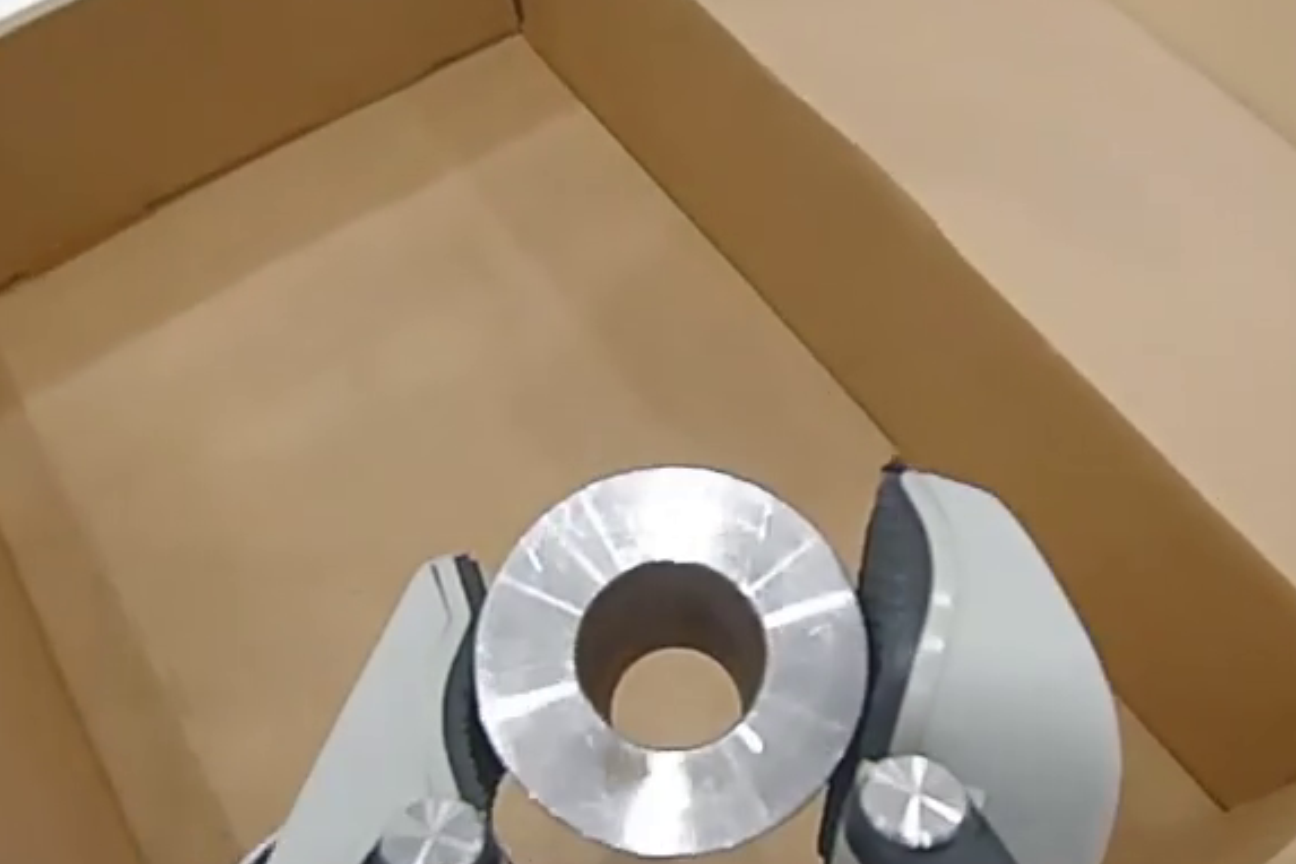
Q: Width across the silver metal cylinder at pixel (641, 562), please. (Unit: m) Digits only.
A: 0.038
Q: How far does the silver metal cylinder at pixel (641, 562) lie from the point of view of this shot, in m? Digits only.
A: 0.110
